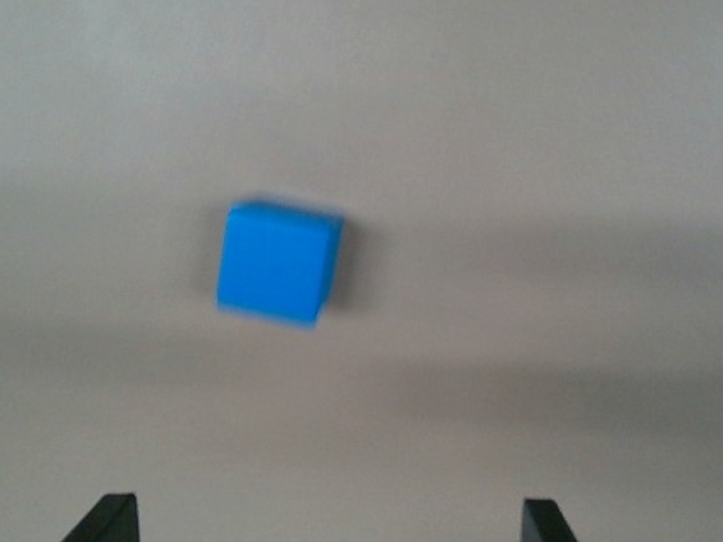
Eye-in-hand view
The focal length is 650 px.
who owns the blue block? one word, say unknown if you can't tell Unknown
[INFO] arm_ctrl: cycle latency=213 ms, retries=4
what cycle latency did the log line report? The log line reported a cycle latency of 213 ms.
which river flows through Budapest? The Danube flows through Budapest.
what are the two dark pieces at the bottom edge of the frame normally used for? They look like gripper fingers, which are used to grasp and hold objects.
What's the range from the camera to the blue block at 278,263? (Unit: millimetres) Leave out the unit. 312
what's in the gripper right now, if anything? Nothing, it's empty
